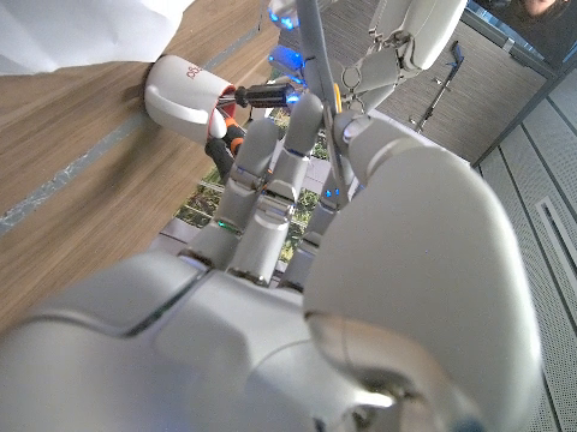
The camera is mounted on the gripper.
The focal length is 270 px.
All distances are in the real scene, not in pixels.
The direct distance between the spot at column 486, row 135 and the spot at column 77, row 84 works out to 2.38 m.
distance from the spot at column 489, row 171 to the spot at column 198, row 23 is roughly 2.21 m
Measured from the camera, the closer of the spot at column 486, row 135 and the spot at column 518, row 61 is the spot at column 518, row 61.
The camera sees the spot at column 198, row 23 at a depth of 0.44 m.
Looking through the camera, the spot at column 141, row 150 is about 0.43 m away.
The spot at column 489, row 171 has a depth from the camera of 1.87 m.
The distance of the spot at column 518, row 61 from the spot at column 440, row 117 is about 0.53 m.
